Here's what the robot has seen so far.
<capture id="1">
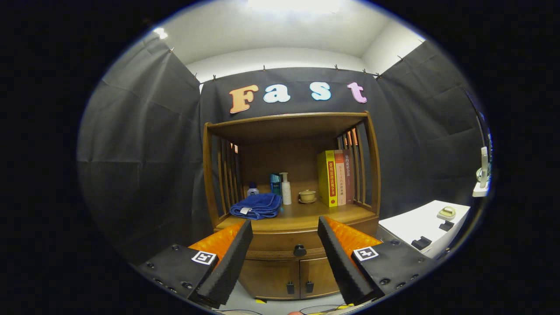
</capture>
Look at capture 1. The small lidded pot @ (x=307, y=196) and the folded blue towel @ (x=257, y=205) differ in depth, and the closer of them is the folded blue towel.
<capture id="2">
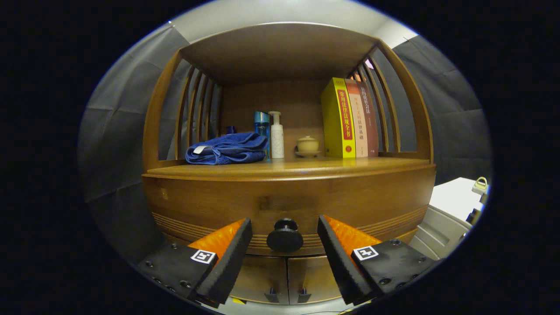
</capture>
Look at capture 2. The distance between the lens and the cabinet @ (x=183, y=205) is 7.1 inches.
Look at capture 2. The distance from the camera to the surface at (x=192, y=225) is 7.1 inches.
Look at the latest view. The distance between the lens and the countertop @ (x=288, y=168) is 7.4 inches.
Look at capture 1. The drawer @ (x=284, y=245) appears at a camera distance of 15.0 inches.
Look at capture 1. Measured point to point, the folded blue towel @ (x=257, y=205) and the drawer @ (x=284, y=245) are 8.1 inches apart.
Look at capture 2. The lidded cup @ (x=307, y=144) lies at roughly 17.8 inches from the camera.
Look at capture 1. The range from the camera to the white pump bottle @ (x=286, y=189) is 28.4 inches.
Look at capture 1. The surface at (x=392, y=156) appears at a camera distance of 42.0 inches.
